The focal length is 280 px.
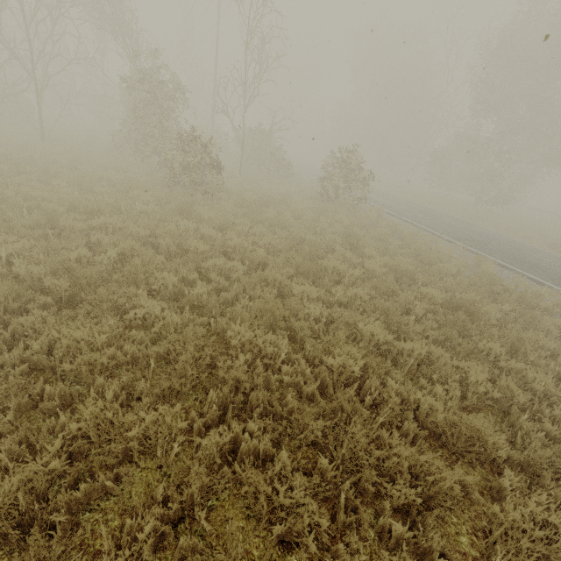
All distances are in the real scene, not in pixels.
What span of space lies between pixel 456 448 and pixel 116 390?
460 centimetres

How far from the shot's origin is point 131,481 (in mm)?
2889

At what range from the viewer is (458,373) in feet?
16.5

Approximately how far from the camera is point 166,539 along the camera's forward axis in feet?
8.46

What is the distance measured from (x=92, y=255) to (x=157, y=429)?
5274 millimetres

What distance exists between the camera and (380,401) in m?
4.50

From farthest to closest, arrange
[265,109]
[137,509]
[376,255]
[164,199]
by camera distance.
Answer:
[265,109] → [164,199] → [376,255] → [137,509]

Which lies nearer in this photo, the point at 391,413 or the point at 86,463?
the point at 86,463

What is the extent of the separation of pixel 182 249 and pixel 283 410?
498cm

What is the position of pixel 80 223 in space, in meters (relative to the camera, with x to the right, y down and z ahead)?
(-5.18, -1.46, 7.25)

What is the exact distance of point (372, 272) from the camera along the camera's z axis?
8.23 meters

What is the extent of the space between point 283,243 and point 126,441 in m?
6.13

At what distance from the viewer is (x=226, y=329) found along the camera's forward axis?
16.5 ft

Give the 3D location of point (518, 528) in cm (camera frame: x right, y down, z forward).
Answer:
(275, 286, 324)

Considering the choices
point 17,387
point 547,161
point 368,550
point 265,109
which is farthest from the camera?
point 265,109

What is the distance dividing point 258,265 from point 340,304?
2532mm

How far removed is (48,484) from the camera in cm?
271

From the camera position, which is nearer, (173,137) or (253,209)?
(253,209)

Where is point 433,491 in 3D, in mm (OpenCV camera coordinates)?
(1725, 2378, 3164)

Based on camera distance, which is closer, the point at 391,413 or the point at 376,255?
the point at 391,413

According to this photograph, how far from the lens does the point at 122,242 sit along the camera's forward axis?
686 centimetres
